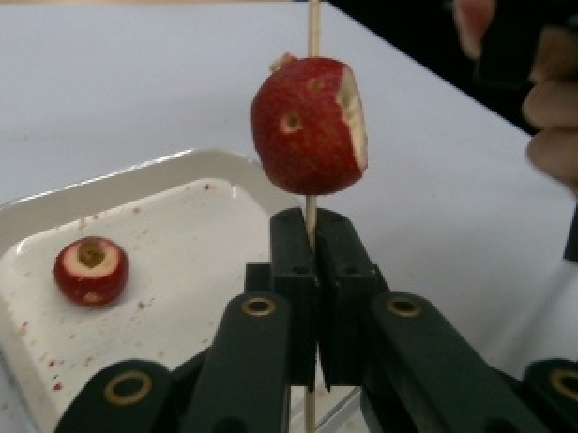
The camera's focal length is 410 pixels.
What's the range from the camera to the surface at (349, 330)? 72 mm.
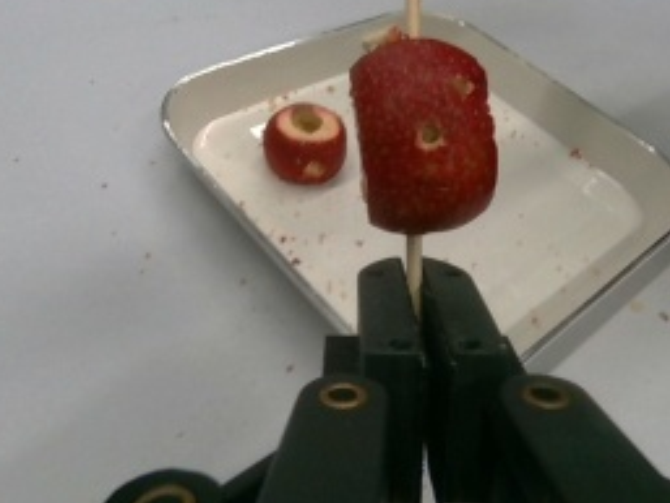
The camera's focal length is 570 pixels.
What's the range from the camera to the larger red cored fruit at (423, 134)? 71 mm.
